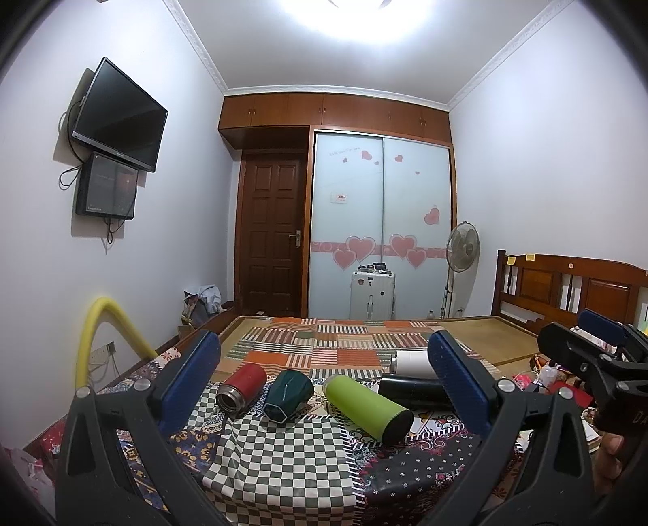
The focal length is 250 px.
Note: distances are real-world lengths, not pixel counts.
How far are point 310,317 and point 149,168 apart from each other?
192.5 centimetres

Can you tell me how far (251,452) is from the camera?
0.266 meters

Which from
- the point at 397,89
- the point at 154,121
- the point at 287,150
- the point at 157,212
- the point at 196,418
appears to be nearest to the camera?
the point at 196,418

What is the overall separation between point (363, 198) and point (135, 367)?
237.1cm

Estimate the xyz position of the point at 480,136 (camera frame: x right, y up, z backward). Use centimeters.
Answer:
(143.4, 113.9, -174.5)

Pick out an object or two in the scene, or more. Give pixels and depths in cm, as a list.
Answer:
- bed [465, 332]: 131.1 cm

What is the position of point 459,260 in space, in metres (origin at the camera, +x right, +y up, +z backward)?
(1.130, 0.004, -1.869)

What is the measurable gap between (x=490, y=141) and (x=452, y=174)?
28.31 inches

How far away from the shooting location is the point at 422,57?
4.904 ft

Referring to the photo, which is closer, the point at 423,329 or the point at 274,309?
the point at 423,329

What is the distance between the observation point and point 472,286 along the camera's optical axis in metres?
2.054

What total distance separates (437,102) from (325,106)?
130.2cm

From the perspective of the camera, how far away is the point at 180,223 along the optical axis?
1765 millimetres

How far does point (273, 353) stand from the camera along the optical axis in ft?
3.426

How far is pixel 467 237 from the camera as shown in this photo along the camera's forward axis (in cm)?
186.0

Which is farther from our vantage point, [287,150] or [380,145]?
[287,150]

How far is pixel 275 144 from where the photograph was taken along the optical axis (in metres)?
2.767

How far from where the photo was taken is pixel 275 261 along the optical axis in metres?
2.988
